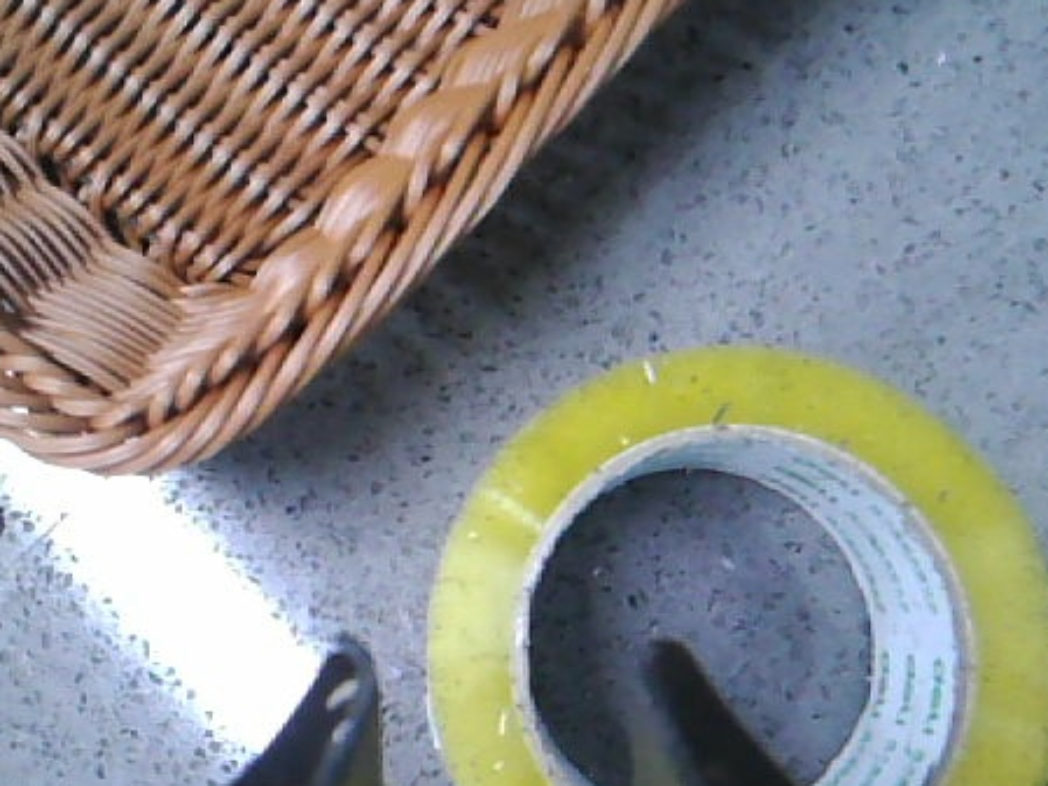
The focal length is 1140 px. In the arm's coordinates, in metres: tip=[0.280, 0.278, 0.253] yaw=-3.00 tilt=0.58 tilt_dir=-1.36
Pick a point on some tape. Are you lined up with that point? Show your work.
Tape: pixel (934, 782)
Where the gripper would land: (521, 707)
Gap right in the image ≈ 0.071 m
Gap up in the image ≈ -0.014 m
Image right, in the arm's axes = (cos(yaw), sin(yaw)) = (cos(-3.00), sin(-3.00)) = (-0.990, -0.141)
Image up, in the arm's axes = (-sin(yaw), cos(yaw)) = (0.141, -0.990)
Move = gap right × image right + gap up × image up = 0.071 × (-0.990, -0.141) + (-0.014) × (0.141, -0.990) = (-0.072, 0.004) m
New position = tip + move = (0.280, 0.278) + (-0.072, 0.004) = (0.208, 0.282) m
Distance to move = √((-0.072)² + 0.004²) = 0.072 m
Lined up (within 0.02 m)? 0.072 ≥ 0.02, so no
